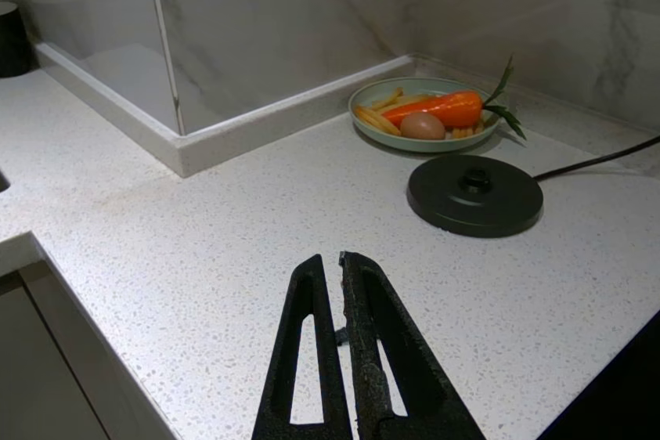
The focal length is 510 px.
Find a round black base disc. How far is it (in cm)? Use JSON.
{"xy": [474, 194], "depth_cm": 53.4}
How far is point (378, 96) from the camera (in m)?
0.73
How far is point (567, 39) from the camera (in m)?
0.60
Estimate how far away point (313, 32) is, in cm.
63.7
